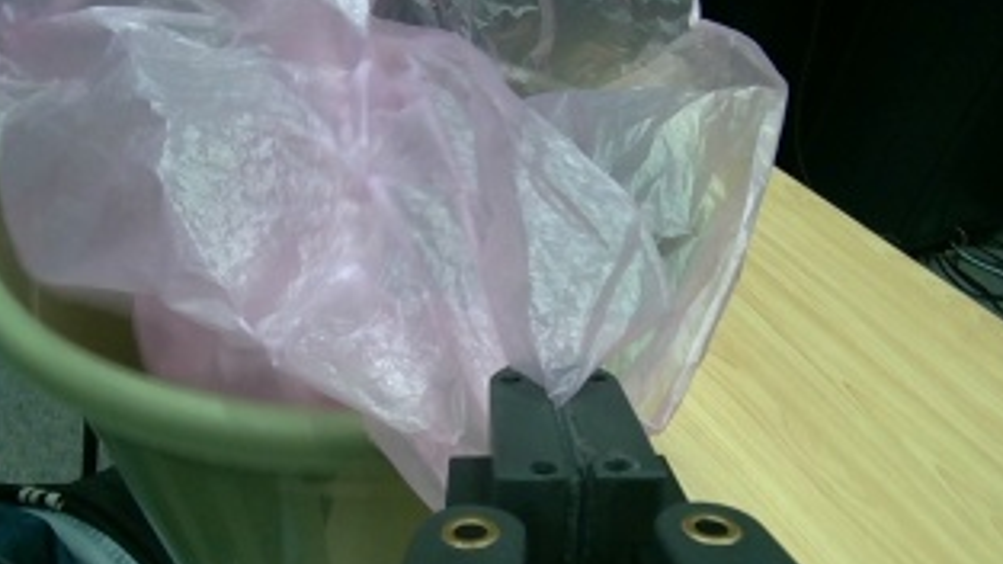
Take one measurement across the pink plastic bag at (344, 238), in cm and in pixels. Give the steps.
Actual size: about 17.1 cm
Endpoints: (0, 200), (733, 282)
Apparent size = sqrt((733 - 0)^2 + (282 - 200)^2) = 738 px
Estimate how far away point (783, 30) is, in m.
1.524
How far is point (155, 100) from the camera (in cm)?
14.8
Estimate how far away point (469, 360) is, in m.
0.120
